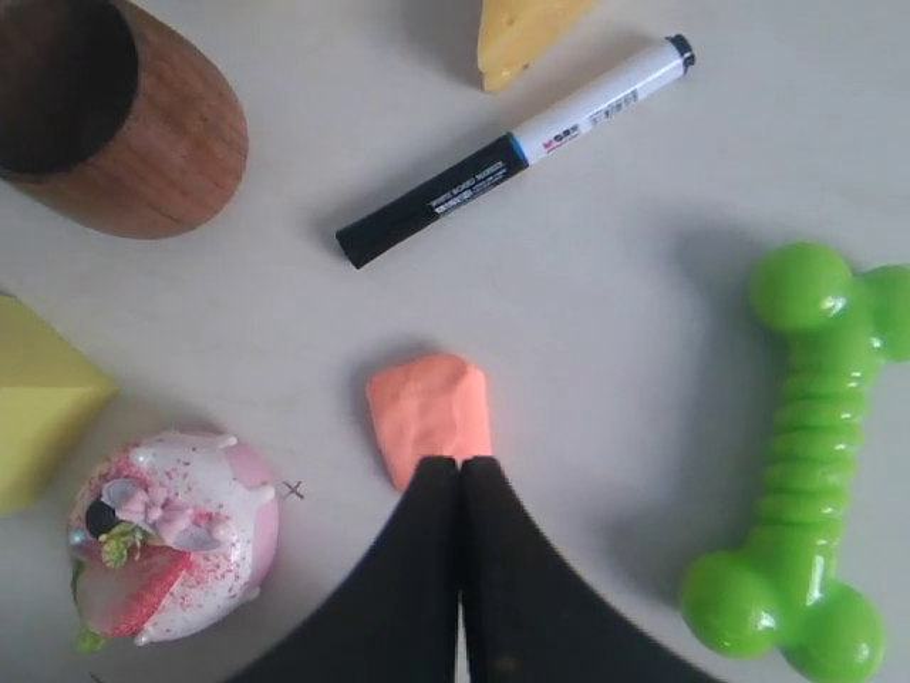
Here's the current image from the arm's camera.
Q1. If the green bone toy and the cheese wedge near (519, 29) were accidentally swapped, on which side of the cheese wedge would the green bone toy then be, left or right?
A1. Left.

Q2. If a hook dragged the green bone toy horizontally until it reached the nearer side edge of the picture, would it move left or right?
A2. Right.

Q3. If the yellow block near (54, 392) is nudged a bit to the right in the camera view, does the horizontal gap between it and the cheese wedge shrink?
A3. Yes.

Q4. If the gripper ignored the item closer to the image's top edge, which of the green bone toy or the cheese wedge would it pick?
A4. The green bone toy.

